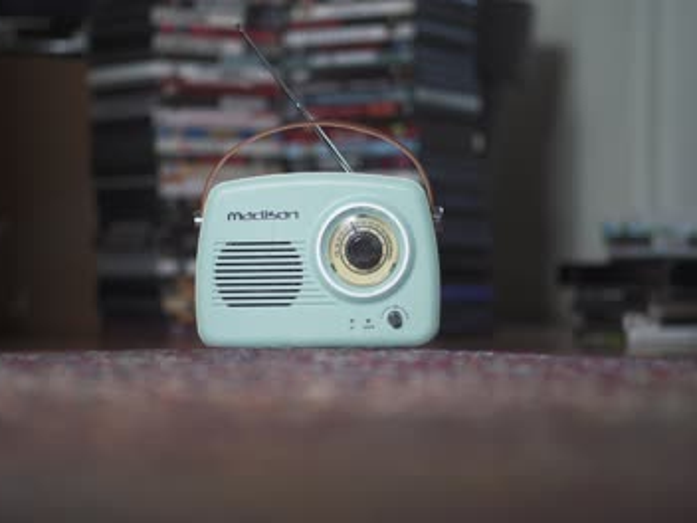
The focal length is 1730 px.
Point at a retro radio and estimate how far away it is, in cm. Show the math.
Pixel: (315, 254)
Edges: (200, 250), (438, 262)
Span in pixels = √((438 - 200)² + (262 - 250)²) = 238 px
Physical span ≈ 20.8 cm
Distance from the camera = focal length · physical span / span in pixels = 1730 · 20.8 / 238 = 151.2 cm
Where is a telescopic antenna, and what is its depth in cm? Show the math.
Pixel: (296, 102)
Edges: (238, 24), (351, 171)
Span in pixels = √((351 - 238)² + (171 - 24)²) = 185 px
Physical span ≈ 16.8 cm
Distance from the camera = focal length · physical span / span in pixels = 1730 · 16.8 / 185 = 157.1 cm
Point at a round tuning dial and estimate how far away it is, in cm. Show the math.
Pixel: (363, 248)
Edges: (361, 288), (365, 209)
Span in pixels = √((365 - 361)² + (288 - 209)²) = 79 px
Physical span ≈ 6.9 cm
Distance from the camera = focal length · physical span / span in pixels = 1730 · 6.9 / 79 = 151.1 cm
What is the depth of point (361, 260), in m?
1.507
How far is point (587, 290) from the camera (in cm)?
233.1
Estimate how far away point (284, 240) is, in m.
1.518
